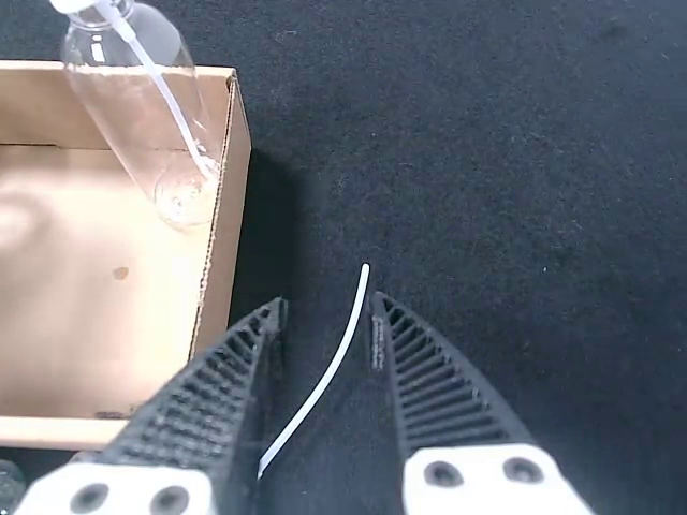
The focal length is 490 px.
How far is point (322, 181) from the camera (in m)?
0.24
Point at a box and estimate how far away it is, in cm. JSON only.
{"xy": [113, 295], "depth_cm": 21.7}
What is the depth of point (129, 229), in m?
0.23
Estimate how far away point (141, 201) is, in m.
0.24
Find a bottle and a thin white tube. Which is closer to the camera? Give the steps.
Bottle: pixel (127, 61), depth ≈ 15.3 cm
Thin white tube: pixel (313, 397), depth ≈ 19.5 cm
Depths: 15.3 < 19.5
Answer: bottle
